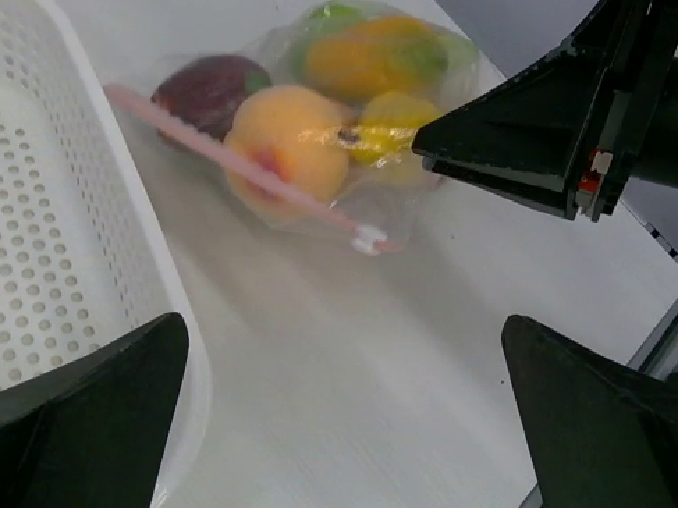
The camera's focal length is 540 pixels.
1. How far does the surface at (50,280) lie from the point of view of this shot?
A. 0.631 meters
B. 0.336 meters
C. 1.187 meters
B
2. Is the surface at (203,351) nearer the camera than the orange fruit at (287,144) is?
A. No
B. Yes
B
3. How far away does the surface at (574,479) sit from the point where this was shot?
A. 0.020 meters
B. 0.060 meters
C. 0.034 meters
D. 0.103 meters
D
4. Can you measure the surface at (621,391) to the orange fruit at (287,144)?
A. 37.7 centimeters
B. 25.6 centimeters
B
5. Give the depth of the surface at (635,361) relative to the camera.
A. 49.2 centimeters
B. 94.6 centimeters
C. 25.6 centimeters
A
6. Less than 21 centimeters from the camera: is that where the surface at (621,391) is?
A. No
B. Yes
B
